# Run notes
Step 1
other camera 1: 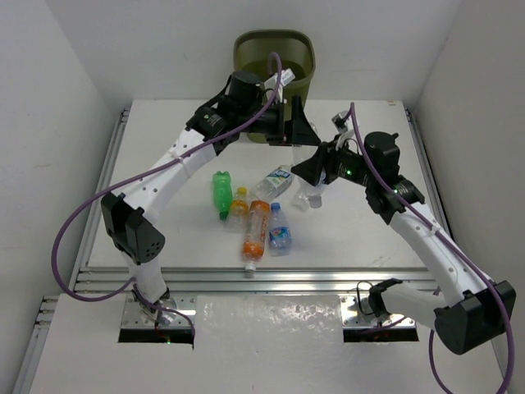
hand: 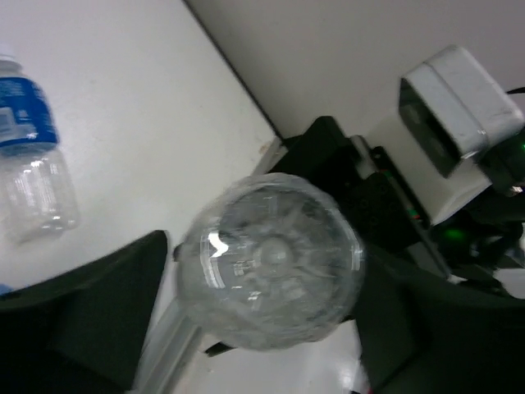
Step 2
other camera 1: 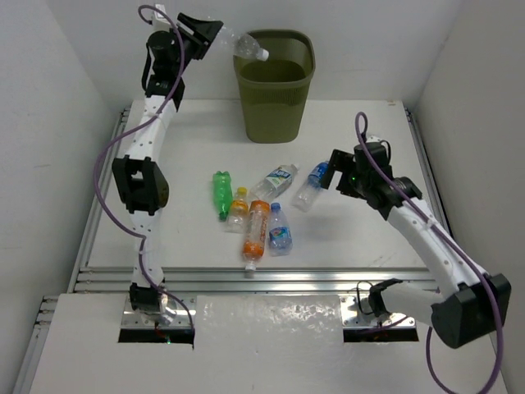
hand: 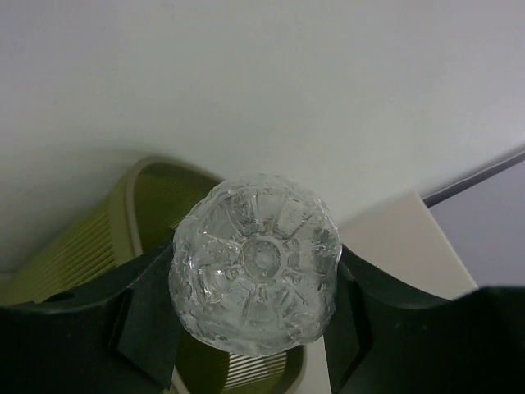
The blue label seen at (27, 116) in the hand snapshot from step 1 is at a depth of 13.0 in.
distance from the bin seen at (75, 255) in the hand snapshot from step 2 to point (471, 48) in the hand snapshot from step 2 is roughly 18.3 in
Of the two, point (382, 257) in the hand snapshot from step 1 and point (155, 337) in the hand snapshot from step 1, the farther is point (155, 337) in the hand snapshot from step 1.
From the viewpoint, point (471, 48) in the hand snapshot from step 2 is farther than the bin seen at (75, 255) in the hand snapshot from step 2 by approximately 3.8 in.
